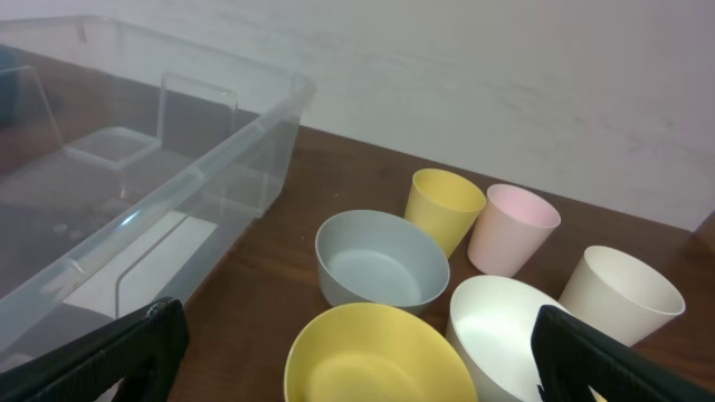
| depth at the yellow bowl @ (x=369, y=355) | 27 cm |
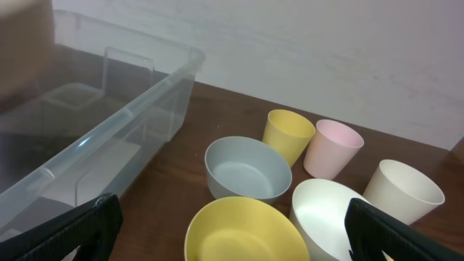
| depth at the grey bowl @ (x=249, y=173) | 36 cm |
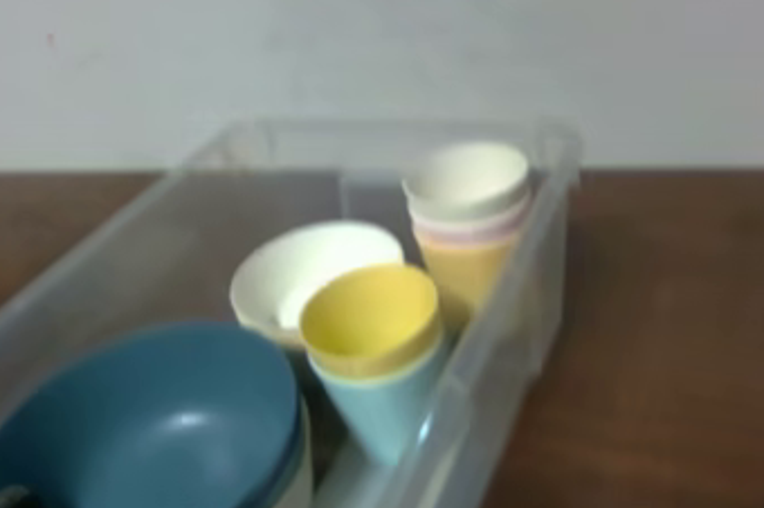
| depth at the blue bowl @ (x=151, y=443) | 43 cm |
